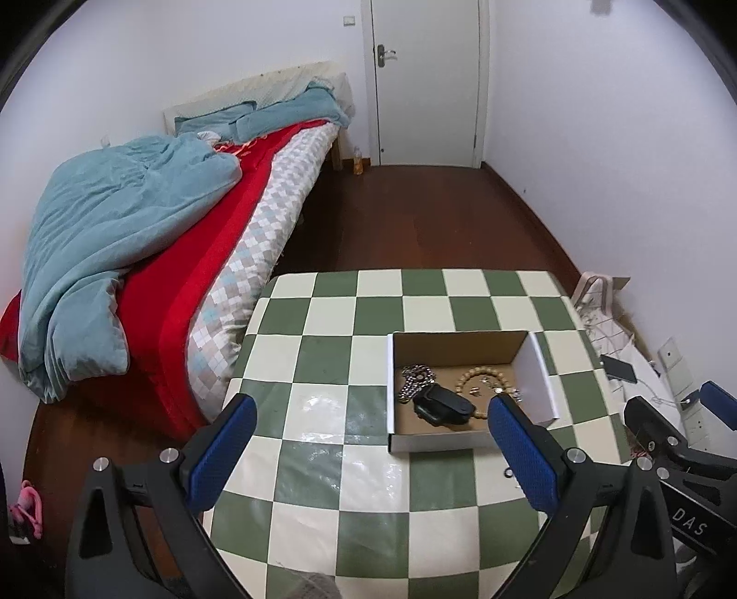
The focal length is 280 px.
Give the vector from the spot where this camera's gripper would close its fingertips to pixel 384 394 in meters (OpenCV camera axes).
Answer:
(0.017, 0.066, 0.205)

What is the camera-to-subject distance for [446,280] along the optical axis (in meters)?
0.467

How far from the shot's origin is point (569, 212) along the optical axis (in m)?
1.028

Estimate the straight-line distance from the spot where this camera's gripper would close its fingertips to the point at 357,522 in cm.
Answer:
20.9

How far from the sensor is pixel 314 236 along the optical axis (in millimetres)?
1369

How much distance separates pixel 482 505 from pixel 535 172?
1.643m

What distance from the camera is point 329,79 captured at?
1442mm

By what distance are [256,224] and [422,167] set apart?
1838mm

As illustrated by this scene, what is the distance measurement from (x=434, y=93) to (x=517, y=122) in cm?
67.4

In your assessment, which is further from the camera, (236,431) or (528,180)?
(528,180)

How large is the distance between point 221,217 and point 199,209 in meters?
0.068

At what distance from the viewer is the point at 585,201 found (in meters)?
0.887

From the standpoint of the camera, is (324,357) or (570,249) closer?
(324,357)

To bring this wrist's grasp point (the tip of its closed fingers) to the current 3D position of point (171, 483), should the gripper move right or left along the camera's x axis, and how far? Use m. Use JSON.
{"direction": "left", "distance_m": 0.053}

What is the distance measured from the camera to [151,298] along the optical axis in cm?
39.6

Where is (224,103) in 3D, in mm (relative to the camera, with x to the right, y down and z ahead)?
(-1110, -1578, 1481)

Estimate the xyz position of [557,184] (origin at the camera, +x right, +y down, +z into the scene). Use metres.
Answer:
(0.929, -0.640, 1.079)

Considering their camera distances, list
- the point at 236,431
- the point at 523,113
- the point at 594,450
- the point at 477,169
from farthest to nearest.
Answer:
the point at 477,169, the point at 523,113, the point at 594,450, the point at 236,431

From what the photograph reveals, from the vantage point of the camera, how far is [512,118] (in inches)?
52.41

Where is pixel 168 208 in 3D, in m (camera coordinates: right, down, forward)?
(-0.485, -0.247, 0.515)

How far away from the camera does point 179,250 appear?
0.496 metres

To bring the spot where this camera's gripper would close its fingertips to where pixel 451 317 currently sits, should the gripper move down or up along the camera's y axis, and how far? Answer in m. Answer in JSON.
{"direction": "up", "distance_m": 0.027}

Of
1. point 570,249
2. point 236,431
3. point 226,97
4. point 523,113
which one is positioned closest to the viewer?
point 236,431

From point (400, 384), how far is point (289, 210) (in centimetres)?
59.0

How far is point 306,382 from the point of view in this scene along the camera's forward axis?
0.351 m

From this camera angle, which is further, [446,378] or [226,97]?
[226,97]

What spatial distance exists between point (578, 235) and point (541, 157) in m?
0.530
